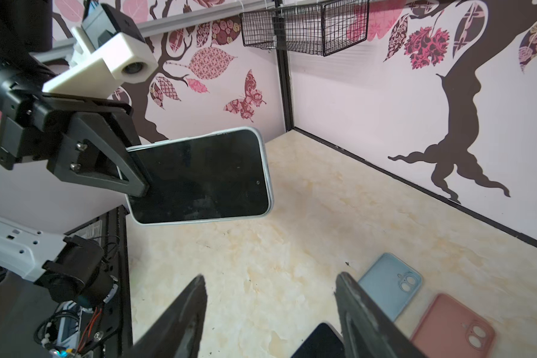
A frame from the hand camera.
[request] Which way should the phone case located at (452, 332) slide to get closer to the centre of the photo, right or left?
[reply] left
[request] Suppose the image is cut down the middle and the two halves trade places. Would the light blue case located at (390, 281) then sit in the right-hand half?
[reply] no
